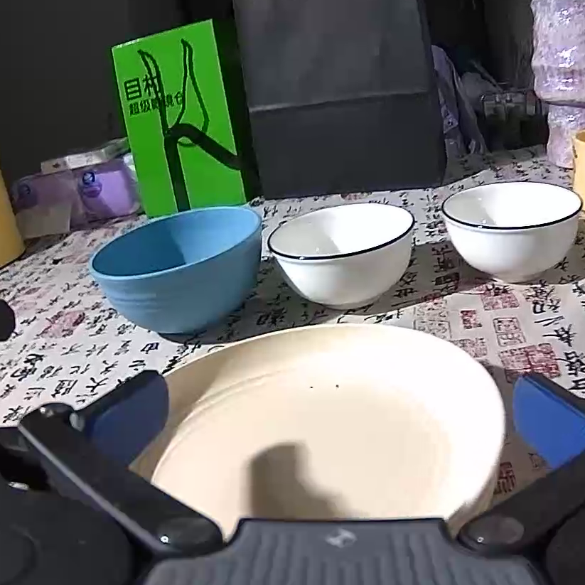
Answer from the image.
Operator: Suppose you trimmed away the right half of the picture. Would most of the vase remain?
(A) yes
(B) no
Robot: (B)
Operator: If you covered the half of the photo that does show the vase, which half would stay visible, right or left?
(A) left
(B) right
Robot: (A)
